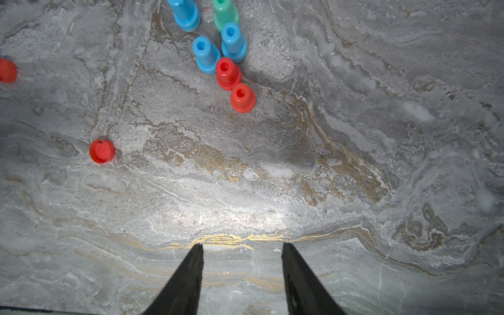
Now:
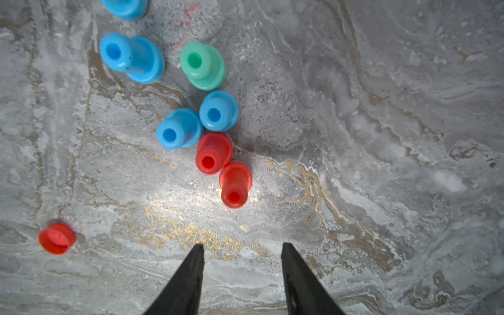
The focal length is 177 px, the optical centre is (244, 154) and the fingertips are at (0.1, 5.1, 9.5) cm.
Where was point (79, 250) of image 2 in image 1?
[115, 165]
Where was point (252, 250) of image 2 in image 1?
[254, 172]
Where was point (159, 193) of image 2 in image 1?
[184, 115]
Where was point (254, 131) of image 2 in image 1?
[258, 67]
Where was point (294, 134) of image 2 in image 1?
[287, 69]
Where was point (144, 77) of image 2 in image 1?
[186, 23]
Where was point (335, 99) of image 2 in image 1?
[316, 43]
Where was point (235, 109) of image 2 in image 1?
[245, 45]
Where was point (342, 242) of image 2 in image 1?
[331, 167]
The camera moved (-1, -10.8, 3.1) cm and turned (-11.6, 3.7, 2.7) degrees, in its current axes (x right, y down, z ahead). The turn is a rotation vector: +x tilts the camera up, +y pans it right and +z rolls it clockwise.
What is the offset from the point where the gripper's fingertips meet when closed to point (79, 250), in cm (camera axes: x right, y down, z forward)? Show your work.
In image 1: (115, 165)
Lens distortion: small
With the camera's turn undone = (115, 165) rotated by (11.6, -3.7, -2.7) degrees = (96, 135)
Disparity in y = 135 - 250 = -115 px
Pixels from centre = 135 - 154 = -19 px
Depth = (focal length · move down - pixels from centre · move ahead) / disparity = (177 · (-10.8) - (-19) · 3.1) / (-115) = (-1911.6 - (-58.9)) / (-115) = -1852.7 / (-115) = 16.1 cm
Right of the camera ≈ -15.0 cm
Down from the camera ≈ 8.2 cm
Offset = (right, down, depth) - fingertips = (-15.0, 8.2, 16.1) - (0.1, 5.1, 9.5) = (-15.1, 3.1, 6.6) cm
Between the fingers? no
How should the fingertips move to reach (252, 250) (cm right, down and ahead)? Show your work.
In image 1: (254, 172)
Lens distortion: small
With the camera's turn undone = (254, 172) rotated by (11.6, -3.7, -2.7) degrees = (243, 136)
Disparity in y = 136 - 250 = -114 px
Pixels from centre = 136 - 154 = -18 px
Depth = (focal length · move down - pixels from centre · move ahead) / disparity = (177 · (-10.8) - (-18) · 3.1) / (-114) = (-1911.6 - (-55.8)) / (-114) = -1855.8 / (-114) = 16.3 cm
Right of the camera ≈ 0.8 cm
Down from the camera ≈ 8.4 cm
Offset = (right, down, depth) - fingertips = (0.8, 8.4, 16.3) - (0.1, 5.1, 9.5) = (0.7, 3.3, 6.8) cm
Between the fingers? no
